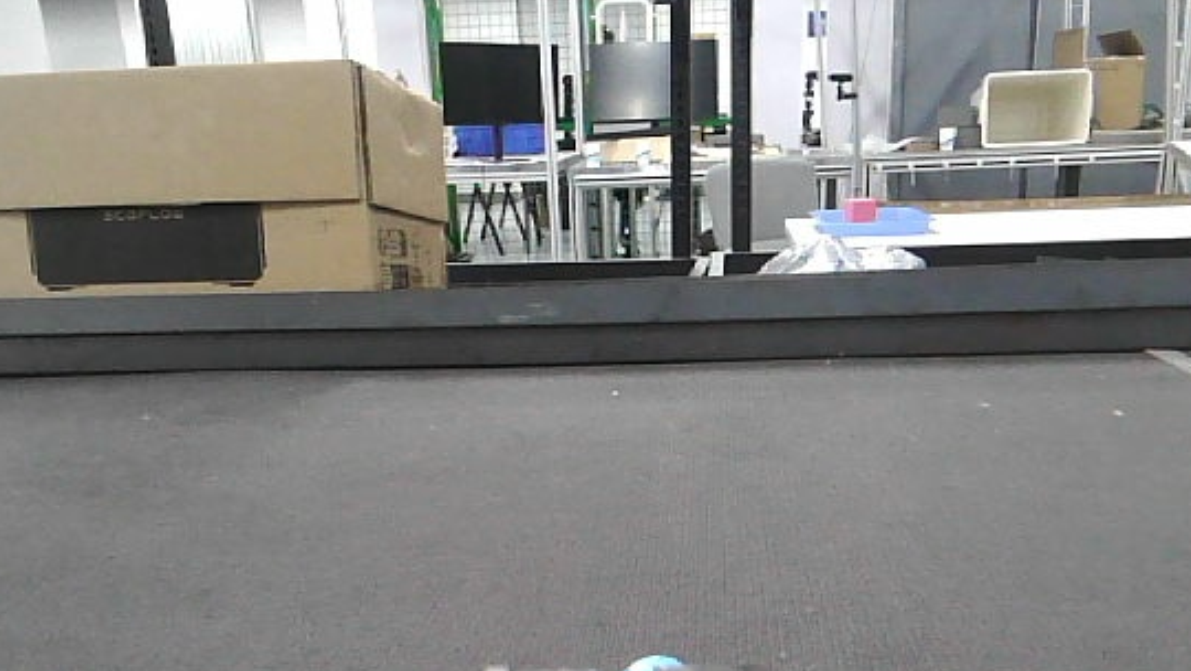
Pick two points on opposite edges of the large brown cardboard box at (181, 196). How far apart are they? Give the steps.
Real size ~ 20.5 cm
Endpoints: (180, 69), (183, 292)
Apparent size = sqrt((183 - 180)**2 + (292 - 69)**2) = 223 px
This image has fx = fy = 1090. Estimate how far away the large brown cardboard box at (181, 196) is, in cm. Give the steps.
Distance from the camera = focal length * real size / apparent size = 1090 * 20.5 / 223 = 100.2 cm
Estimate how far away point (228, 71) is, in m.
1.017
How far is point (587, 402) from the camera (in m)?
0.894
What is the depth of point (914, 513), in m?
0.624
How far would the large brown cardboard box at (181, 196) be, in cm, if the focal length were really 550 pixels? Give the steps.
Distance from the camera = focal length * real size / apparent size = 550 * 20.5 / 223 = 50.6 cm
